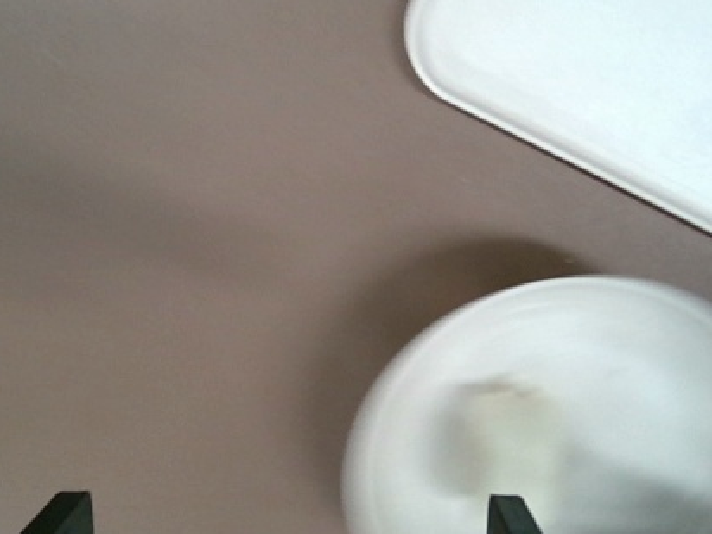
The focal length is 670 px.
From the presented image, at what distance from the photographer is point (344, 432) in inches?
14.83

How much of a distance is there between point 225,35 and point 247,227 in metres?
0.095

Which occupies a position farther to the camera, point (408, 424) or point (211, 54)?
point (408, 424)

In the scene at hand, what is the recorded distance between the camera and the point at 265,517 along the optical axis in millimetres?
392

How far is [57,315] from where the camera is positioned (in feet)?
1.183

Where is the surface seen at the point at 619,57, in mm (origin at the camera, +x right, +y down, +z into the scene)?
(124, -98, 321)

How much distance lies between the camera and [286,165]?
1.110 ft

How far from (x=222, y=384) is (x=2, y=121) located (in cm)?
17.8

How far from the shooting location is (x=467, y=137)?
33.4 cm

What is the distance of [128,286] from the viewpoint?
0.356m

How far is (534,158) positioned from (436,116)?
5.3 cm

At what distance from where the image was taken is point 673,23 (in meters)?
0.317

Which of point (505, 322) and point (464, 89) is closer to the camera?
point (464, 89)

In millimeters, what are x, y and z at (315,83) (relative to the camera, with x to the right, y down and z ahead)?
(-20, -89, 328)

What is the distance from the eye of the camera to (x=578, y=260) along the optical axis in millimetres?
349

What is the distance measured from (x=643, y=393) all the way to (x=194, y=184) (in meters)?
0.263

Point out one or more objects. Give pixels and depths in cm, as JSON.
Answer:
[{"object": "plate", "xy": [655, 394], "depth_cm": 36.4}]

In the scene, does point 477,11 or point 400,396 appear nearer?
point 477,11
